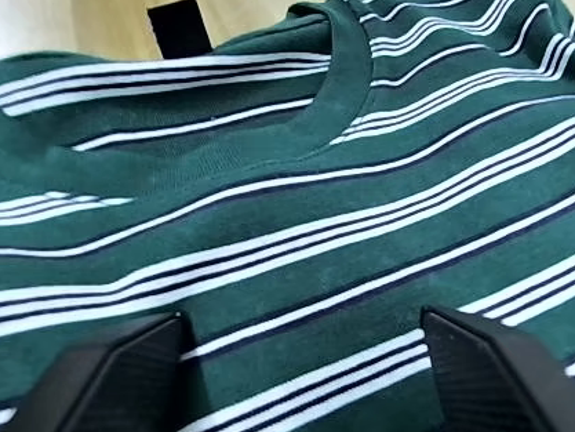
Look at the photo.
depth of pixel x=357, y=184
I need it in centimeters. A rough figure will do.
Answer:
It's roughly 14 cm from the lens.
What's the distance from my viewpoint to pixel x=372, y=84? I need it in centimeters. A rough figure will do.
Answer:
17 cm, roughly.
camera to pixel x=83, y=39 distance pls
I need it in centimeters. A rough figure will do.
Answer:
Roughly 21 cm.
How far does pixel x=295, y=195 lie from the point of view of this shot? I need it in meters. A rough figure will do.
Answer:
Around 0.13 m.
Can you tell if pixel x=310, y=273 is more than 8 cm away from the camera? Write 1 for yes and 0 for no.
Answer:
1
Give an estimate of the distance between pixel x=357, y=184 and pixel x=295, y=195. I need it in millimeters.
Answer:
About 21 mm, straight-line.
